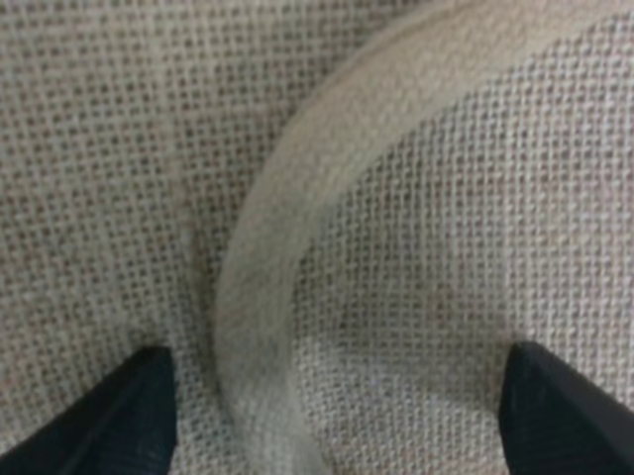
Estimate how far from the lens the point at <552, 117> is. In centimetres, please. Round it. Roughly 11 cm.
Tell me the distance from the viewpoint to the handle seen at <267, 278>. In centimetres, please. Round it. Looks like 11 cm.
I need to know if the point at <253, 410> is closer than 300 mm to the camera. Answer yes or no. Yes.
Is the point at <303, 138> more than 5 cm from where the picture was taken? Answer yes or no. Yes.
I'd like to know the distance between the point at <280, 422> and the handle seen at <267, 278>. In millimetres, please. That's roughly 32 mm.
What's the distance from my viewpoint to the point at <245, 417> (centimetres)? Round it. Looks like 12 cm.
